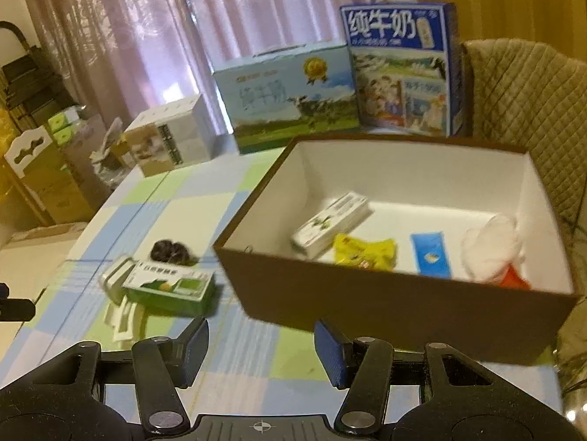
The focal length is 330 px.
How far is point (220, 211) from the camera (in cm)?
58.1
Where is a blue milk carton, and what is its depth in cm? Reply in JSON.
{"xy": [405, 46], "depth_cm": 49.2}
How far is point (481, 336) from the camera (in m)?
0.240
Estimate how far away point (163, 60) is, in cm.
149.2
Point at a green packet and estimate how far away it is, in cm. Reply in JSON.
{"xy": [180, 290], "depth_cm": 40.6}
